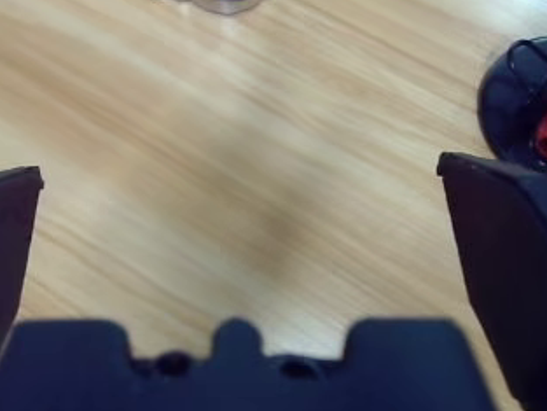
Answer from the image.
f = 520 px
the spot at (x=250, y=48) depth (cm) = 36.0
the spot at (x=243, y=18) distance from viewpoint (cm) = 36.5
distance from the spot at (x=23, y=116) to the spot at (x=159, y=28) (cm) = 11.1
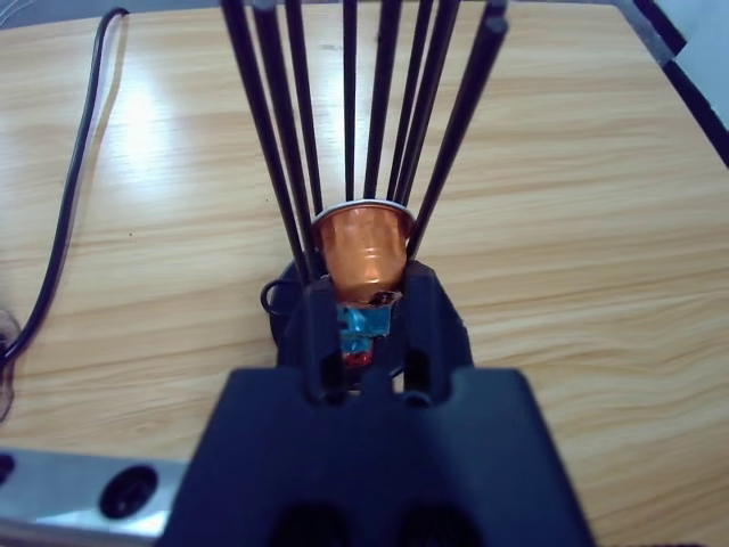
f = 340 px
the spot at (x=120, y=361) depth (cm) = 21.7
the spot at (x=579, y=46) distance from viewpoint (cm) = 37.3
distance from the spot at (x=229, y=63) to the spot at (x=71, y=192) (cm) = 18.4
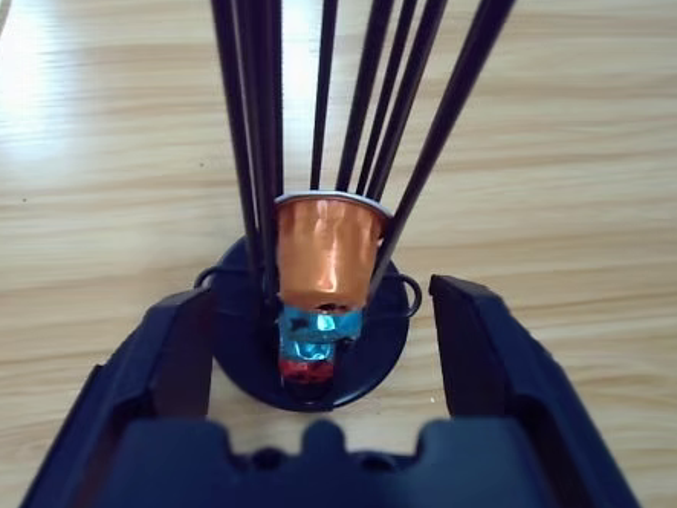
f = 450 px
the spot at (x=599, y=286) depth (cm) = 27.6
the spot at (x=20, y=95) distance from viewpoint (cm) = 29.0
distance from the spot at (x=540, y=305) to the spot at (x=372, y=430) (cm) = 12.4
